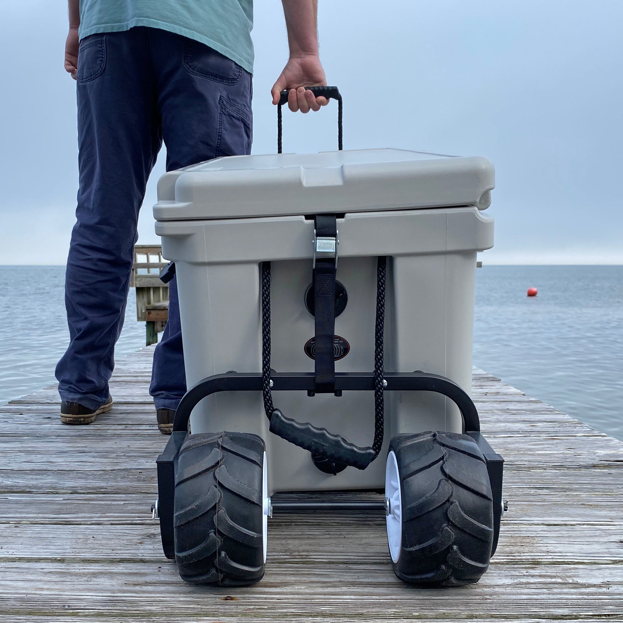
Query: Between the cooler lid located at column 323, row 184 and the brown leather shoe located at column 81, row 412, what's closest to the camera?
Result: The cooler lid is the nearer one.
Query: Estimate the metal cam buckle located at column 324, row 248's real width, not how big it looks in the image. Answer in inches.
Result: My estimate is 1.4 inches.
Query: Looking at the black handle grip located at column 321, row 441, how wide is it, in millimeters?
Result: I'd say 32 millimeters.
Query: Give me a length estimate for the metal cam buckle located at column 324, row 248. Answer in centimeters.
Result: around 5.7 centimeters
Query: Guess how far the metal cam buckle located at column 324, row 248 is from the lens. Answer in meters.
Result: It's about 1.006 meters away.
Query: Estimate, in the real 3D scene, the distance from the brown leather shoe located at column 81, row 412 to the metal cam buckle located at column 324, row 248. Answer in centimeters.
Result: The distance is about 93.2 centimeters.
